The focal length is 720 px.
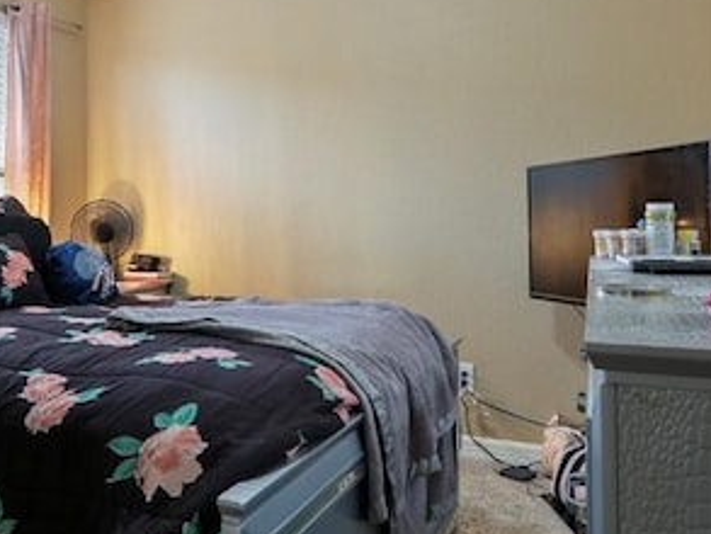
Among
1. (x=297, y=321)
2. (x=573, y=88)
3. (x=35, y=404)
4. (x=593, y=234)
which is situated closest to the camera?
(x=35, y=404)

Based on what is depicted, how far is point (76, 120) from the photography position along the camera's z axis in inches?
163

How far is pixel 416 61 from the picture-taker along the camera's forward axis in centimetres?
364

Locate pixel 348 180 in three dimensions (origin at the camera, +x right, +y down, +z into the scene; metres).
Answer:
(-0.05, -0.45, 3.78)

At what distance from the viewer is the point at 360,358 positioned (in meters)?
1.70

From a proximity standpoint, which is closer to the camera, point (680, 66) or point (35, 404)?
point (35, 404)

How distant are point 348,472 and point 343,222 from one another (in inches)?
93.7

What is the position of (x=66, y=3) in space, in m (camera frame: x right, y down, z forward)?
(-1.72, -1.57, 3.99)

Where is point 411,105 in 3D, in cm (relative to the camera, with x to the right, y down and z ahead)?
(26, -81, 366)

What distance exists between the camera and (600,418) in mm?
863

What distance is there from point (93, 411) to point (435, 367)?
1189 millimetres

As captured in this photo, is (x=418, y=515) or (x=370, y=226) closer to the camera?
(x=418, y=515)

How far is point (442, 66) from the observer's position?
11.8ft

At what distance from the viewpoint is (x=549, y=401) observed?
356 centimetres

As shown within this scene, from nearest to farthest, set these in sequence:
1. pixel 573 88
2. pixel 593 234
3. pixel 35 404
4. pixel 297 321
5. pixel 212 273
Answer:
pixel 35 404 → pixel 297 321 → pixel 593 234 → pixel 573 88 → pixel 212 273

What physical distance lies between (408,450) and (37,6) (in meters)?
3.14

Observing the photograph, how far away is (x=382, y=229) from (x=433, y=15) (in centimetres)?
108

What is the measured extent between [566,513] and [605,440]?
2228 millimetres

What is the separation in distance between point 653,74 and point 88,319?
2.61m

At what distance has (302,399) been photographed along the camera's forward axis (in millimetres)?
1405

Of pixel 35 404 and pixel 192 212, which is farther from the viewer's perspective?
pixel 192 212

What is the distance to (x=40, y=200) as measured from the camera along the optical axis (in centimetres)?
364

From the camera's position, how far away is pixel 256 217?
13.0 ft
